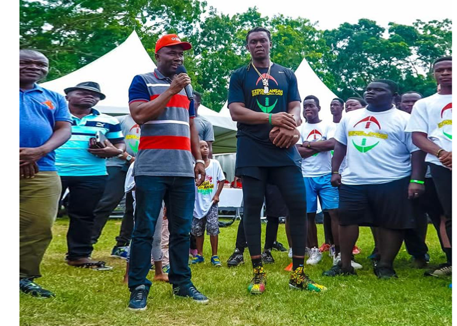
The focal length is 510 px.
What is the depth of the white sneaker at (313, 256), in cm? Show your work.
Opposite edges: (314, 247), (314, 265)
True size parallel to the image plane ≈ 22.4 cm
Size in the image = 265 − 247 = 18 px
Distance = focal length × true size / size in the image = 510 × 22.4 / 18 = 634.7 cm
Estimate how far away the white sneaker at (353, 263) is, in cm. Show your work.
Opposite edges: (332, 260), (362, 265)
True size parallel to the image plane ≈ 35.3 cm
Size in the image = √((362 − 332)² + (265 − 260)²) = 30 px
Distance = focal length × true size / size in the image = 510 × 35.3 / 30 = 600.1 cm
